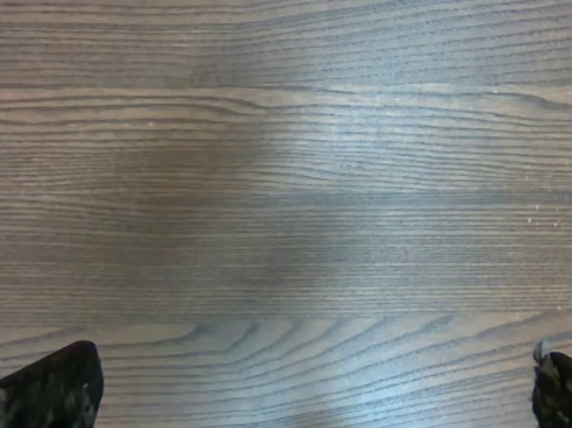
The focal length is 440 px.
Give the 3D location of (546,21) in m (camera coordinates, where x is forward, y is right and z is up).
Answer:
(0.283, 0.176, 0.131)

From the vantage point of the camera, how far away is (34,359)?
0.327 m

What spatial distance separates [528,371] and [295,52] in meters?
0.290

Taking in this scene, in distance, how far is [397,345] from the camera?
1.050ft

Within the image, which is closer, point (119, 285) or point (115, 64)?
point (115, 64)

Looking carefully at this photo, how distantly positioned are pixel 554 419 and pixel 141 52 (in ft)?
0.963

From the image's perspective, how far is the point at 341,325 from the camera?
31.8 cm

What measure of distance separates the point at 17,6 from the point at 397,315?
323 mm

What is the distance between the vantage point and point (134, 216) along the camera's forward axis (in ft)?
1.015

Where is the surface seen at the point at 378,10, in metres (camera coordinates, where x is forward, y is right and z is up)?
(0.285, 0.061, 0.133)

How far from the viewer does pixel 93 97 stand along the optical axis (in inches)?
11.73

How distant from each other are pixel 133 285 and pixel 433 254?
21.1 cm

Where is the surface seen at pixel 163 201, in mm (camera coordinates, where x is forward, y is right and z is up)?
(307, -82, 9)

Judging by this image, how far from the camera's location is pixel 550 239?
1.002 ft

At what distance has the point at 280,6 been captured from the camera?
11.27 inches

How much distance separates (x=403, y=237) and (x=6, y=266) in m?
0.273

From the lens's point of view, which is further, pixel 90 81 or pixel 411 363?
pixel 411 363

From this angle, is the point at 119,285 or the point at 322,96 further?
the point at 119,285

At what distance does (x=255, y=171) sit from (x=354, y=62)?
0.320 feet

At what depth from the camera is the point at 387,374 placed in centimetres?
32.4

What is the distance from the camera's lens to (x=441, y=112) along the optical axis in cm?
29.4
